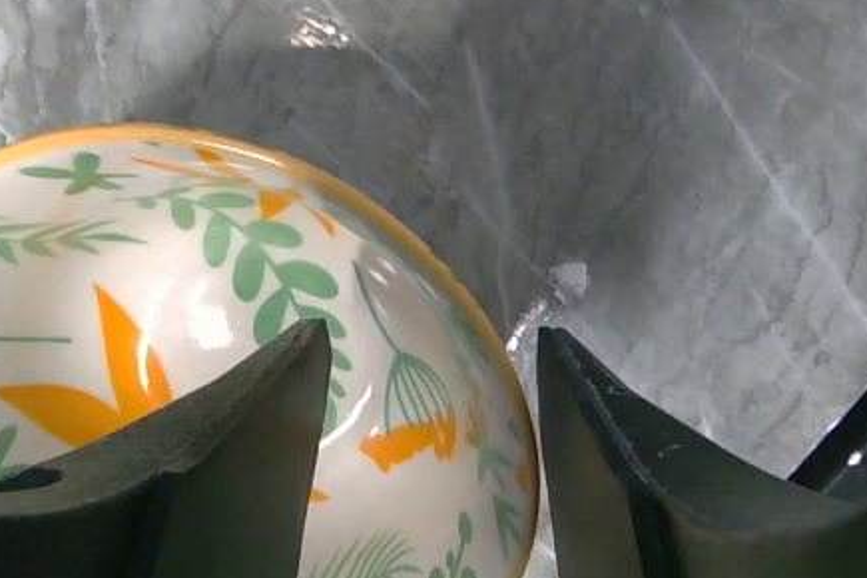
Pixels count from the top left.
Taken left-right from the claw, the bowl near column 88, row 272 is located 7 cm left.
